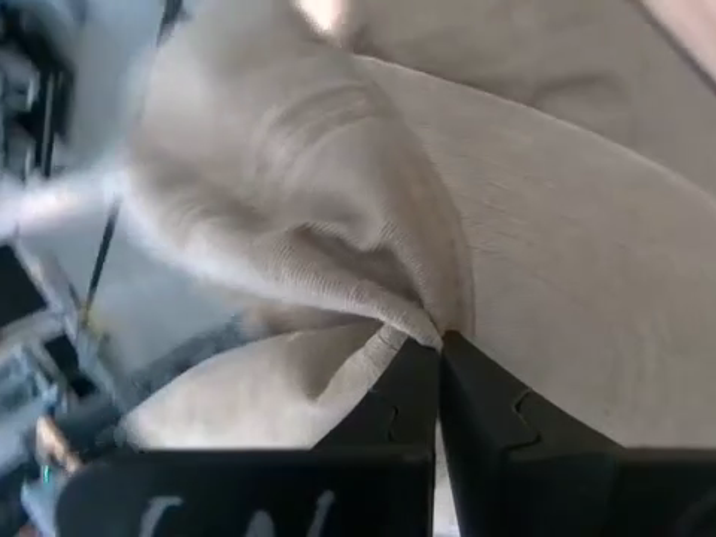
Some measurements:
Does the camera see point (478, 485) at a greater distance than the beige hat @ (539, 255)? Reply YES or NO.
NO
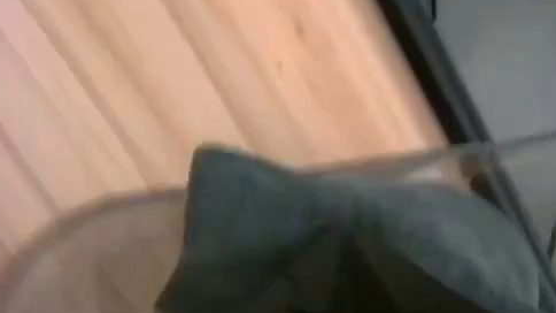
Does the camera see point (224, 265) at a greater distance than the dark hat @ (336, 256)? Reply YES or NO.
YES
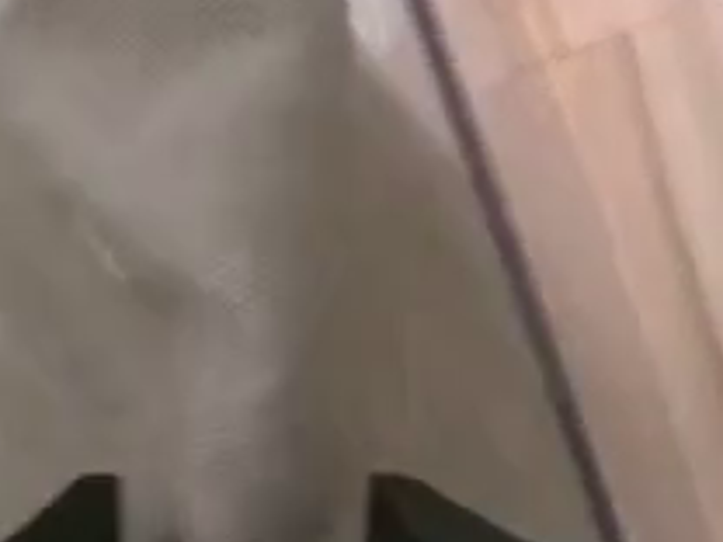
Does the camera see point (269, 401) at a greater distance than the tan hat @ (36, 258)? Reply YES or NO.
NO
